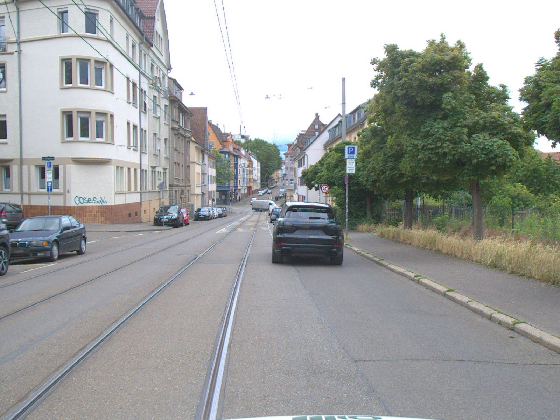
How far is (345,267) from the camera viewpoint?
14889 mm

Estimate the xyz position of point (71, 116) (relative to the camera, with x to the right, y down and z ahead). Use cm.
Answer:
(-1376, -590, 3799)

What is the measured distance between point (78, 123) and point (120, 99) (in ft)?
15.6

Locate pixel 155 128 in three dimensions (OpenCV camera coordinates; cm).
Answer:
(-1141, -718, 5263)

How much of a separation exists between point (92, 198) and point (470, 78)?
95.0 ft

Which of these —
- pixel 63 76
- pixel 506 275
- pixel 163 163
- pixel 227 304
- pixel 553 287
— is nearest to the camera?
pixel 227 304

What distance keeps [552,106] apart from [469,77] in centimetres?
630

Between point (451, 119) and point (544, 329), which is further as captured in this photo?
point (451, 119)

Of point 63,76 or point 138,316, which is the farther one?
point 63,76

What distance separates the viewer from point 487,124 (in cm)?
1592

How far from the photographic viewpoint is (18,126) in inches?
1549

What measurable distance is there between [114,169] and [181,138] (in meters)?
35.3

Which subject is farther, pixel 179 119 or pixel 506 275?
pixel 179 119

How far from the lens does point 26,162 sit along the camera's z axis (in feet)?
129

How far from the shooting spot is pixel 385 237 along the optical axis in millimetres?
26447

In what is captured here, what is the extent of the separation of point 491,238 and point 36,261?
14144 millimetres

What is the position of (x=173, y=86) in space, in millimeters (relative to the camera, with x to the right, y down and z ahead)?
(-13047, -14505, 70289)

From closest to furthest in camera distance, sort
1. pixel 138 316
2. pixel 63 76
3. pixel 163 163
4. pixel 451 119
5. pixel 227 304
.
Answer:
pixel 138 316, pixel 227 304, pixel 451 119, pixel 63 76, pixel 163 163

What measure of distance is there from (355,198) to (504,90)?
19.3 meters

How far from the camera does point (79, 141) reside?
37718mm

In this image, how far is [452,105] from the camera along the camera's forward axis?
15.1 m

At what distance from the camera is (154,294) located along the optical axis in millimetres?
10314

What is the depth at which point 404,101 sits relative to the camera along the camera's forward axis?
15.8 metres
